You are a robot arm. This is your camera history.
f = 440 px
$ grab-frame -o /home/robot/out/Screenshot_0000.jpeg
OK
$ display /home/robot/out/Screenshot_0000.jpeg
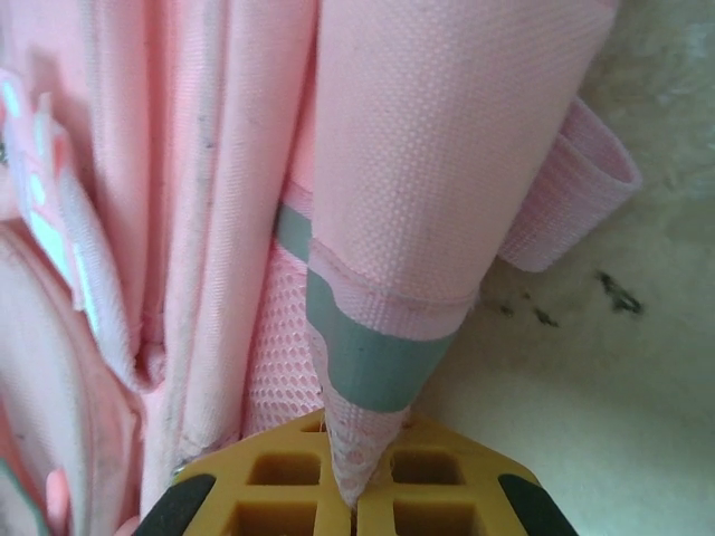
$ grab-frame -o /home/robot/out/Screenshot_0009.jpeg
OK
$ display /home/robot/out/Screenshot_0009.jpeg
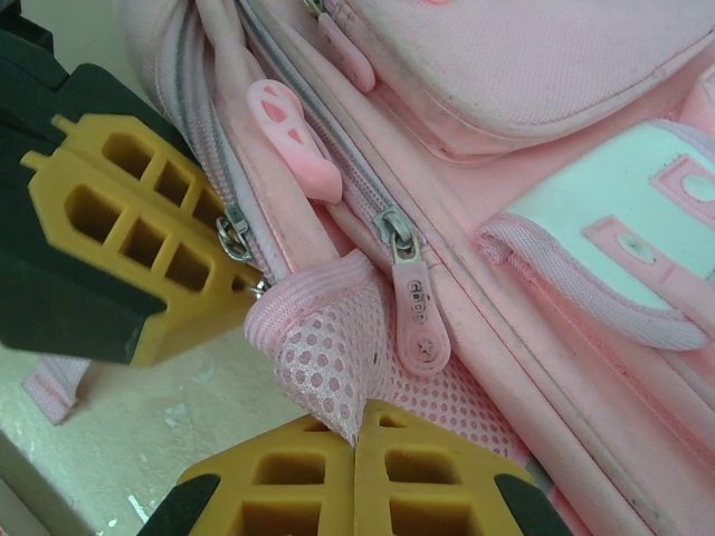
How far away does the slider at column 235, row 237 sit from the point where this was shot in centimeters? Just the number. 10.4
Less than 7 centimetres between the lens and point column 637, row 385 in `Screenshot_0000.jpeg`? no
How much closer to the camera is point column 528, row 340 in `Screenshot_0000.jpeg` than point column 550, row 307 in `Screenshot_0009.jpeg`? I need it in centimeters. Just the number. 2.6
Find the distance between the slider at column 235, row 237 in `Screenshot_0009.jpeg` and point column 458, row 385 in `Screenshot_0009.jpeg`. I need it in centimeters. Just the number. 7.1
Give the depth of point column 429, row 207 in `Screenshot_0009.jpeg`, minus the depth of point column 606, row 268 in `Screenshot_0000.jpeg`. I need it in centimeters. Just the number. 4.2
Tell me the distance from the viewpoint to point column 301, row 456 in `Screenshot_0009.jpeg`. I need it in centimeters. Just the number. 7.2
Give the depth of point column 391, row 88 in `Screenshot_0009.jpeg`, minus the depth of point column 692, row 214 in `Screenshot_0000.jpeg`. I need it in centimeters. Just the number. 7.1
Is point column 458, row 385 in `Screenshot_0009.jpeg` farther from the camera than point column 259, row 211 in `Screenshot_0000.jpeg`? yes
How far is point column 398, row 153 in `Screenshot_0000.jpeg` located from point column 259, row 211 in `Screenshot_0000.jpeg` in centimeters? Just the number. 4.0
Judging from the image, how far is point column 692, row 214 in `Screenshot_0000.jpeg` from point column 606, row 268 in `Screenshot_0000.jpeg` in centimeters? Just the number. 1.8
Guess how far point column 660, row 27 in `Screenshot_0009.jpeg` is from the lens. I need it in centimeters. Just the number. 19.8
